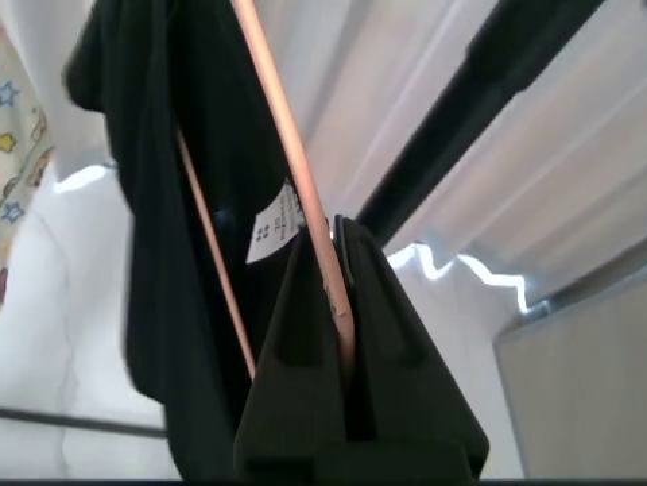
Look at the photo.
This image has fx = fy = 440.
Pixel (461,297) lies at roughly 1.6 m from the camera.
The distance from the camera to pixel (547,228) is 1.4 m.
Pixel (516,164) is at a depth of 1.1 m.
